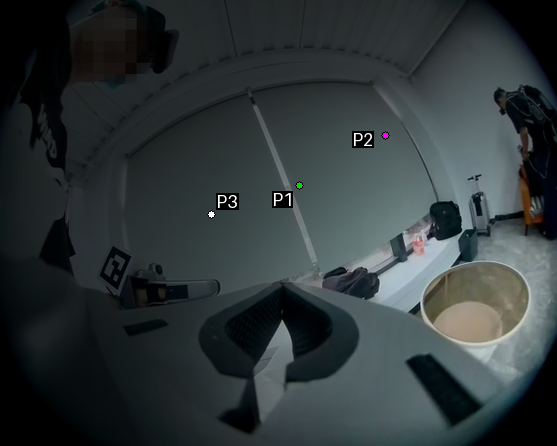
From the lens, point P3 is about 92.7 centimetres away.
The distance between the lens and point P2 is 105.9 centimetres.
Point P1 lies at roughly 96.1 centimetres from the camera.
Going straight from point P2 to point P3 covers 187.5 centimetres.
